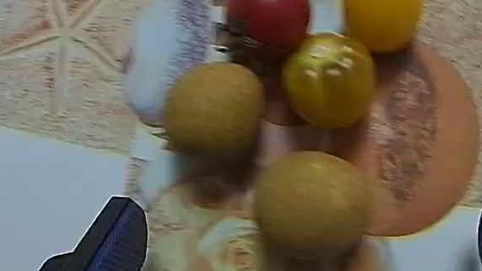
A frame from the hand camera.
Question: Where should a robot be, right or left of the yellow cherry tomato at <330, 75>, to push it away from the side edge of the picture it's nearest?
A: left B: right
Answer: B: right

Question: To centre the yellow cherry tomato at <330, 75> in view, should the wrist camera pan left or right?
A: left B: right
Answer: B: right

